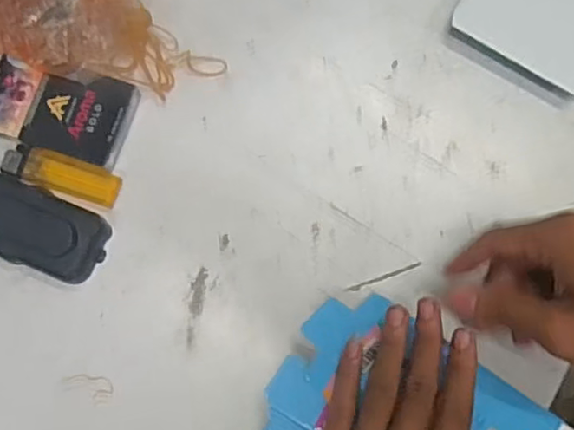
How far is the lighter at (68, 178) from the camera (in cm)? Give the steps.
Edges: (4, 156), (119, 195)
Actual span ≈ 8.3 cm
Span in the image = sqrt((119 - 4)^2 + (195 - 156)^2) = 121 px
Focal length ≈ 600 px
Distance from the camera = focal length * actual span / span in the image = 600 * 8.3 / 121 = 41.2 cm
